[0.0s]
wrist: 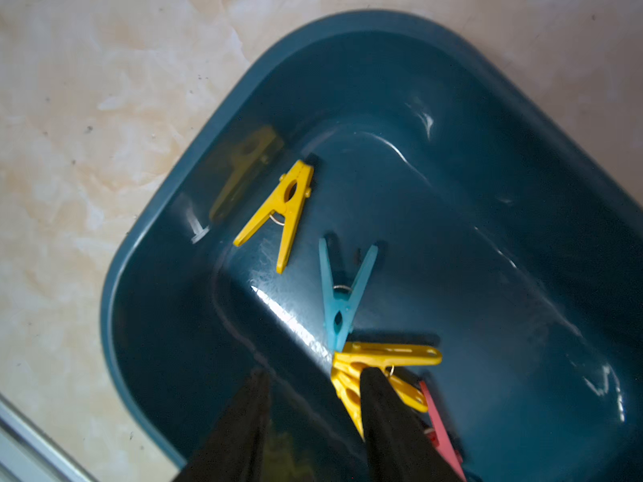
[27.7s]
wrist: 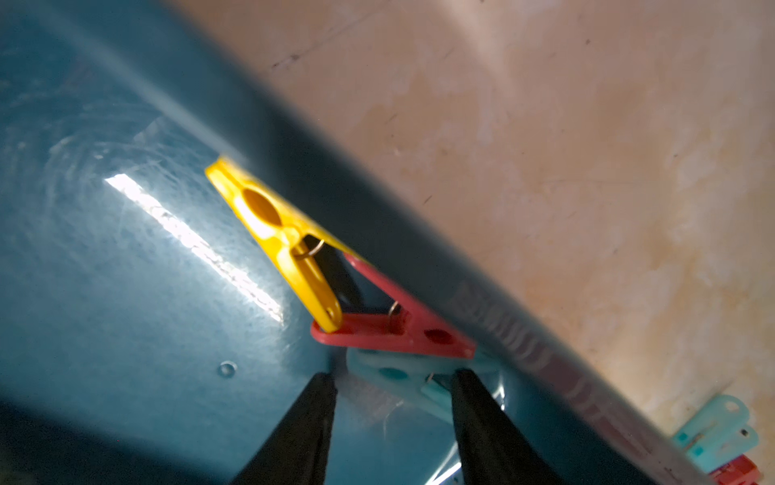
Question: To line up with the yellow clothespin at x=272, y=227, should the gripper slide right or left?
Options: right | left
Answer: left

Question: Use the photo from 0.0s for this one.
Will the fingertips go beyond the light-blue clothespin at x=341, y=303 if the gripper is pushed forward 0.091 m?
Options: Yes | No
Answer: Yes

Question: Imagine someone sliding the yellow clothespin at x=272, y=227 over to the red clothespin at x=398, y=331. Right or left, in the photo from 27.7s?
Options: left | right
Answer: right

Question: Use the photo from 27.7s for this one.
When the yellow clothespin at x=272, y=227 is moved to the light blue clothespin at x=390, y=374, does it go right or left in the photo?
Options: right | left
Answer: right

